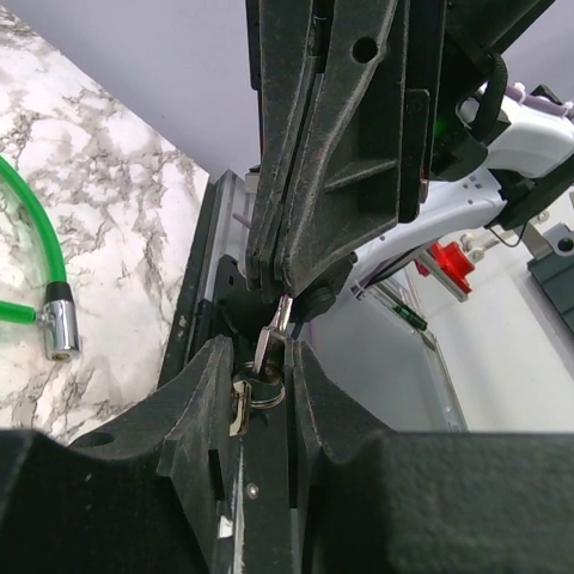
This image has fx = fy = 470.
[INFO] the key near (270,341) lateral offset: right by 0.4 centimeters
